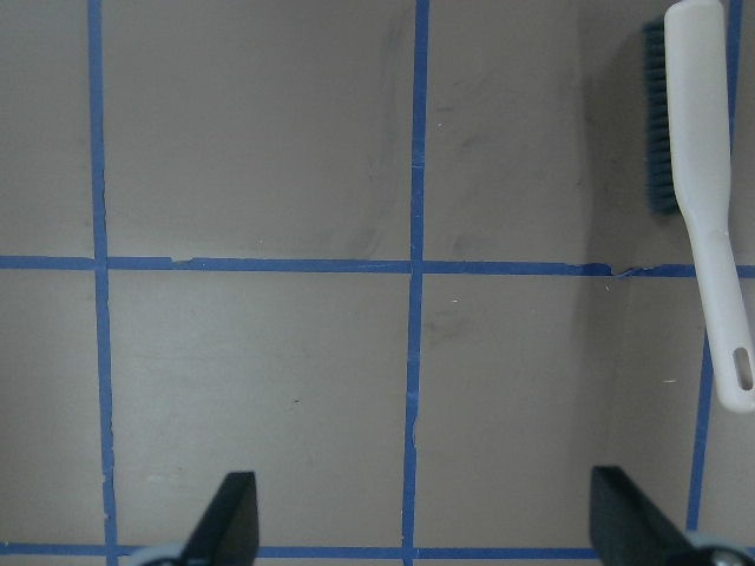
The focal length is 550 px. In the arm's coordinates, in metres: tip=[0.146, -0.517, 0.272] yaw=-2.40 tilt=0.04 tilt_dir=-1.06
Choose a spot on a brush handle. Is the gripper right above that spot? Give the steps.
Brush handle: at (733, 353)
Where the gripper would land: (393, 338)
Offset right in the picture: about 0.219 m
Offset up in the picture: about 0.000 m
Picture right, in the arm's axes = (cos(yaw), sin(yaw)) = (cos(-2.40), sin(-2.40)) = (-0.737, -0.675)
Picture up, in the arm's axes = (-sin(yaw), cos(yaw)) = (0.675, -0.737)
Move = offset right * picture right + offset up * picture up = 0.219 * (-0.737, -0.675) + 0.000 * (0.675, -0.737) = (-0.161, -0.148) m
Target = tip + move = (0.146, -0.517) + (-0.161, -0.148) = (-0.015, -0.665) m
Distance to move = sqrt((-0.161)^2 + (-0.148)^2) = 0.219 m
Lined up (within 0.02 m)? 0.219 >= 0.02, so no
